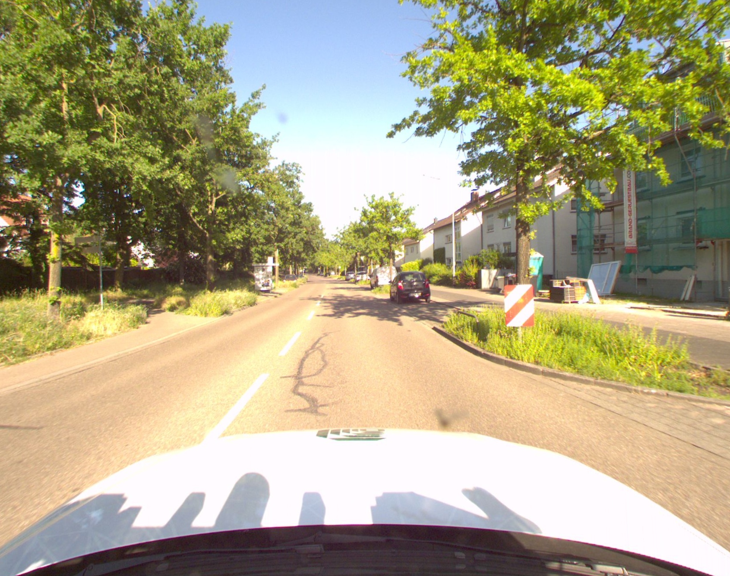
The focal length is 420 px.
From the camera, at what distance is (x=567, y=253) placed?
28.5 m

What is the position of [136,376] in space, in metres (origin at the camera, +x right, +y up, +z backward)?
(-3.63, -1.37, -6.49)

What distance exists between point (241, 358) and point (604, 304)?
529 inches

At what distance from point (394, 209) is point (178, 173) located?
19123mm

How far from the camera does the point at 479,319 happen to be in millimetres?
9322

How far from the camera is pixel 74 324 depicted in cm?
983

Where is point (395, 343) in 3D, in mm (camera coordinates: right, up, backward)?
(617, -1167, -9159)

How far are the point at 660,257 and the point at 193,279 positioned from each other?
40.9m

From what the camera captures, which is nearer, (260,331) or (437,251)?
(260,331)

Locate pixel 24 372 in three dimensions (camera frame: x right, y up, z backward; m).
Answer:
(-5.78, -1.41, -6.87)

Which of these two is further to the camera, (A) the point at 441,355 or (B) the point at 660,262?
(B) the point at 660,262

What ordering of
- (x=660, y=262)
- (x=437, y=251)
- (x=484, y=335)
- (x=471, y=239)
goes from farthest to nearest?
(x=437, y=251), (x=471, y=239), (x=660, y=262), (x=484, y=335)

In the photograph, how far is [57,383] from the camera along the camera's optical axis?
6182 millimetres

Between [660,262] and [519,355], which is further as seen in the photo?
[660,262]

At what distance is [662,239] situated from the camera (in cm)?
1787

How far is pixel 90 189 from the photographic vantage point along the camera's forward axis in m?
20.6

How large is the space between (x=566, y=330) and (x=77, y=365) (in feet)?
29.7

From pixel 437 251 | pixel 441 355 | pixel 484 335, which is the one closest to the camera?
pixel 441 355

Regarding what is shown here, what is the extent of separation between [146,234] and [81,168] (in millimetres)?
21595

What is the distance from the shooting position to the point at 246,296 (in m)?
20.7

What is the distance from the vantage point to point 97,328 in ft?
36.0

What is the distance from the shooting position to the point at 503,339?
779cm

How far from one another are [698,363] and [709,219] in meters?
12.6
